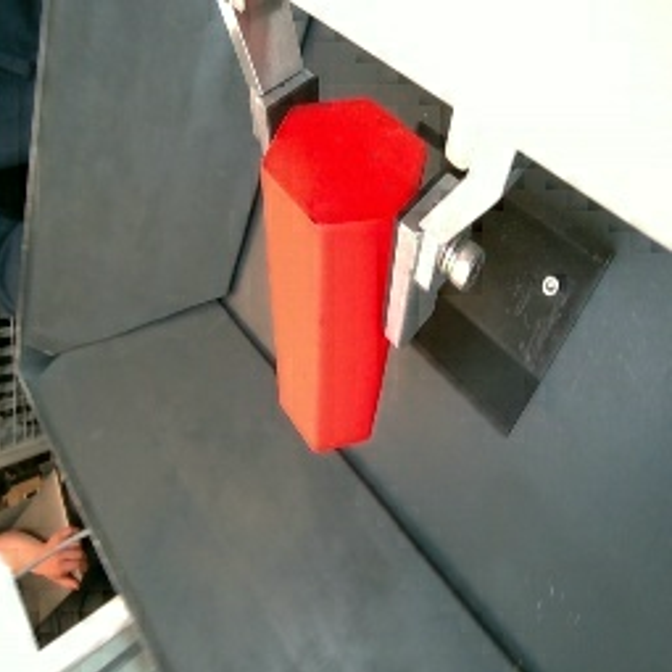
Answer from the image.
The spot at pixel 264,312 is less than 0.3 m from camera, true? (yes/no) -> No.
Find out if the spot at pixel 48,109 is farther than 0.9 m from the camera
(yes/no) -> No.
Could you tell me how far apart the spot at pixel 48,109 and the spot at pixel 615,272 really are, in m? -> 0.478 m.
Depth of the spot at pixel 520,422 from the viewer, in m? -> 0.303 m.
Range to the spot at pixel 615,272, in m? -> 0.262 m.
